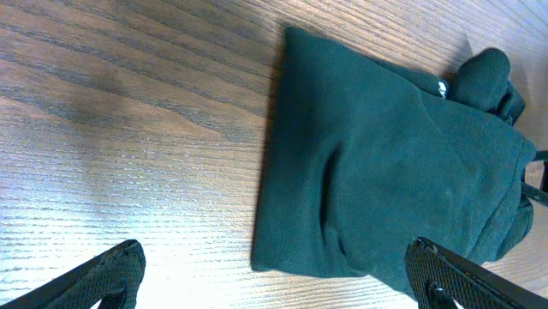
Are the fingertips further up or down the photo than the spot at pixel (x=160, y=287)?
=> up
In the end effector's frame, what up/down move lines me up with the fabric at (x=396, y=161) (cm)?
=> 3.4 cm down
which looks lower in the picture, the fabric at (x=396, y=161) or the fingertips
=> the fingertips
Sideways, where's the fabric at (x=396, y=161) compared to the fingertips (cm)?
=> 10.0 cm right
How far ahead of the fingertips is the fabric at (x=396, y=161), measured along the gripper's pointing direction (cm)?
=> approx. 13.3 cm
